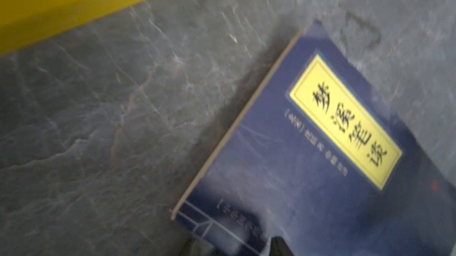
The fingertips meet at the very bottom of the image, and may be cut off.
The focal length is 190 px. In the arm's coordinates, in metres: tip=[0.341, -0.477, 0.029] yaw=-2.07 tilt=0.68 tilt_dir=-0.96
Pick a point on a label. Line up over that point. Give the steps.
Label: at (345, 119)
Spot straight below the gripper: (230, 250)
Offset right in the picture ≈ 0.075 m
Offset up in the picture ≈ 0.067 m
Picture right, in the arm's axes = (cos(yaw), sin(yaw)) = (cos(-2.07), sin(-2.07)) = (-0.479, -0.878)
Picture up, in the arm's axes = (-sin(yaw), cos(yaw)) = (0.878, -0.479)
Move = offset right · picture right + offset up · picture up = 0.075 · (-0.479, -0.878) + 0.067 · (0.878, -0.479) = (0.023, -0.098) m
Goal = tip + move = (0.341, -0.477) + (0.023, -0.098) = (0.364, -0.575) m
Distance to move = √(0.023² + (-0.098)²) = 0.101 m
Lined up to begin with (within 0.02 m)? 0.101 ≥ 0.02, so no
